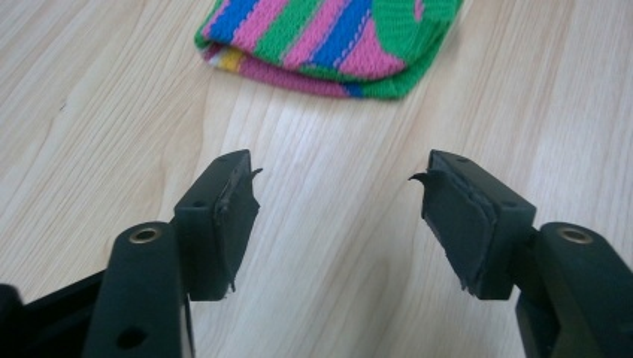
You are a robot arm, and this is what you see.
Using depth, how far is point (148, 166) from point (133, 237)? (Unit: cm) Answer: 12.9 centimetres or so.
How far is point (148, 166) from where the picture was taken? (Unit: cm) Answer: It's about 18.2 centimetres away.
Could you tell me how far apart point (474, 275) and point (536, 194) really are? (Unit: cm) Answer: Approximately 8.5 centimetres.
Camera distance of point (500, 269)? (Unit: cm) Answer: The depth is 7.2 centimetres.
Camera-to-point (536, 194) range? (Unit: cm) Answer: The camera is 13.7 centimetres from point (536, 194).
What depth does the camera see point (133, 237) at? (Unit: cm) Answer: Somewhere near 6.7 centimetres.
